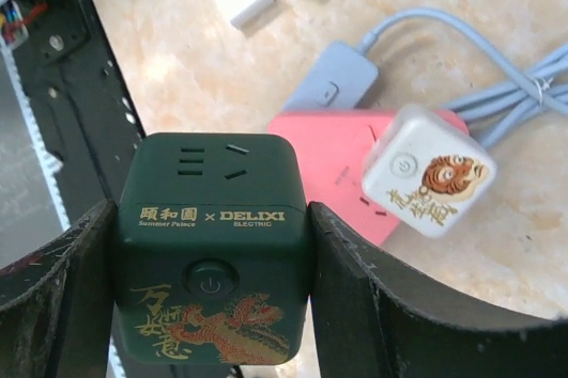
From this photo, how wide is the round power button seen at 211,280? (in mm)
I'd say 13mm.

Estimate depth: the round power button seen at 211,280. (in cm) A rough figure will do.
Roughly 12cm from the viewpoint.

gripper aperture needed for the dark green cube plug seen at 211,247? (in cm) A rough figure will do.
Best guess: 5cm.

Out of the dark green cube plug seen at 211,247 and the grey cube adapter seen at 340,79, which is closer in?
It looks like the dark green cube plug is nearer.

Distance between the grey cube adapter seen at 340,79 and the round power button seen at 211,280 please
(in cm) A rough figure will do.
I get 26cm.

